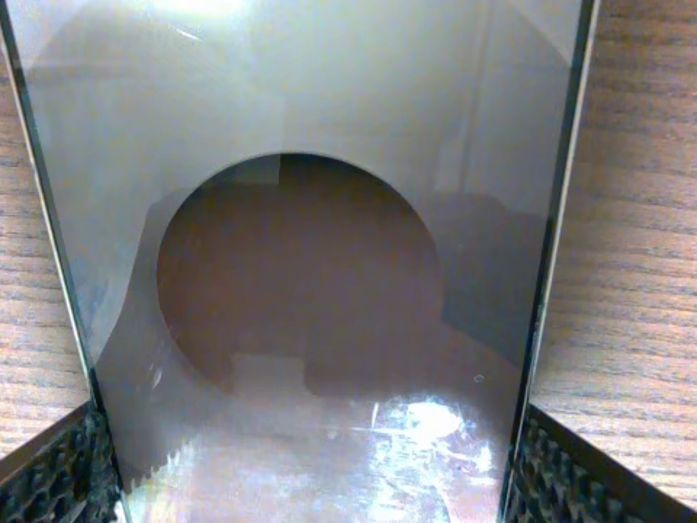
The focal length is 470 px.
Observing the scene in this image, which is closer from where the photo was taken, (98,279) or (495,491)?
(98,279)

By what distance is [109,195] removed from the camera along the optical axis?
0.068 metres

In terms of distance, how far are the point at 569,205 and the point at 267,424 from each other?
6.4 cm

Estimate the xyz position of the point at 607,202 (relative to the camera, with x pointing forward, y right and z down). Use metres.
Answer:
(0.080, 0.042, -0.010)

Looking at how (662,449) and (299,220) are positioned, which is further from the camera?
(662,449)

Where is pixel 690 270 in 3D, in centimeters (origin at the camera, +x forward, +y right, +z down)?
(8.5, 6.0, 0.2)

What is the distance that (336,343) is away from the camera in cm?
7.9

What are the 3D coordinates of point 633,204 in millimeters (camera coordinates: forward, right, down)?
(80, 47, -9)

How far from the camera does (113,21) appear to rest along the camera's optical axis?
0.197ft

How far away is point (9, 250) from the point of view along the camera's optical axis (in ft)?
0.259

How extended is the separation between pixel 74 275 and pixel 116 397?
0.023m

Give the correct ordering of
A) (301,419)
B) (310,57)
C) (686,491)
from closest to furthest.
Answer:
(310,57)
(301,419)
(686,491)

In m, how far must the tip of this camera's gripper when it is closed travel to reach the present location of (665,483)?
0.076

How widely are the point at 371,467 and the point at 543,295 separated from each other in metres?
0.045

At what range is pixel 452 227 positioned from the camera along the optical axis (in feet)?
0.240

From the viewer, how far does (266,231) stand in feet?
0.235

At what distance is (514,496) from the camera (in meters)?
0.087

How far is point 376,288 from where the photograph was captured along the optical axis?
76mm

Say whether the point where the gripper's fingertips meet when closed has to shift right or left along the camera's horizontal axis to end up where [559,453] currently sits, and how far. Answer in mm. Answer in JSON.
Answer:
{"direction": "right", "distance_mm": 38}

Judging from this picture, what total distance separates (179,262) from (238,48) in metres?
0.033

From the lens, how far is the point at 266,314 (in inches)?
3.01

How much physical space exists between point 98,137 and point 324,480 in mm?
71

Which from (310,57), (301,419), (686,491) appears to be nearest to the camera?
(310,57)

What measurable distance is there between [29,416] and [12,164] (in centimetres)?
5.2

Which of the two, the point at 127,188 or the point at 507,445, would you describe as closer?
the point at 127,188

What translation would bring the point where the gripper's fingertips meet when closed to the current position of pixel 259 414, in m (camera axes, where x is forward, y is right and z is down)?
(-0.012, -0.010, -0.007)
